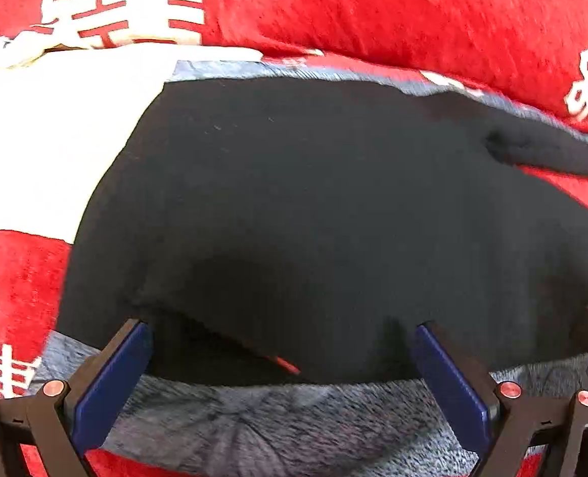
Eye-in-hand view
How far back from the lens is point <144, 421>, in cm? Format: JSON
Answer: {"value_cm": 10}
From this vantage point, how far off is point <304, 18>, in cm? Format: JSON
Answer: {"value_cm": 35}
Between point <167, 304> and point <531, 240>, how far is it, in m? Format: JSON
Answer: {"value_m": 0.20}
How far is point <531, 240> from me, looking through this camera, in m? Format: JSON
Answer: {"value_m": 0.14}
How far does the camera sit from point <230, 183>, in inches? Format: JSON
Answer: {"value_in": 6}
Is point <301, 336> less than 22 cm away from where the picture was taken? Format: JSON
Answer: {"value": true}
